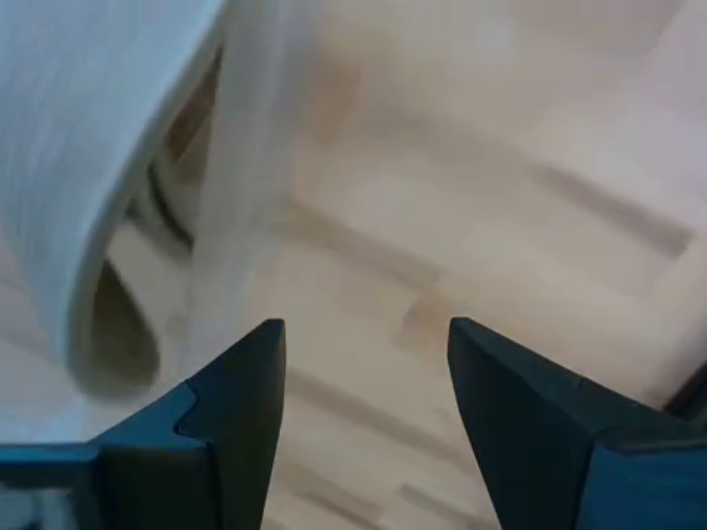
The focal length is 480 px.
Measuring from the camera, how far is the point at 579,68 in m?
0.226

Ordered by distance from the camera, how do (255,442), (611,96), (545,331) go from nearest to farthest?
(255,442), (611,96), (545,331)

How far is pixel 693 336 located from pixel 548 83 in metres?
0.156

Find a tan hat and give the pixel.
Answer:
(55, 147)

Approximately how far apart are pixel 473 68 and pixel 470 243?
8.8cm

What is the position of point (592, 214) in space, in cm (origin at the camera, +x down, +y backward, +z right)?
(-2.6, -24.7, 12.1)

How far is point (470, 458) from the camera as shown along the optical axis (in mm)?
307

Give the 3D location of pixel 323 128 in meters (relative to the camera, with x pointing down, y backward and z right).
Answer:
(-0.071, -0.251, -0.016)

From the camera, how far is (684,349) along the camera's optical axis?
26.5 cm

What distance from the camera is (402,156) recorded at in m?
0.250

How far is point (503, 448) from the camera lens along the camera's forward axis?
0.083 meters

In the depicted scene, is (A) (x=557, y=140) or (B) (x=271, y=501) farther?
(B) (x=271, y=501)

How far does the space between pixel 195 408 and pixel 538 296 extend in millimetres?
235

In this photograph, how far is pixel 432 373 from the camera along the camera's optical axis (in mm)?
291

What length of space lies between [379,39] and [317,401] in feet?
0.704

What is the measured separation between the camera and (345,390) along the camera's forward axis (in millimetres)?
303

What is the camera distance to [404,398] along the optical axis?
299 millimetres

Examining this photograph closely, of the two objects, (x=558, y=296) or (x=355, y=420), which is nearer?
(x=558, y=296)
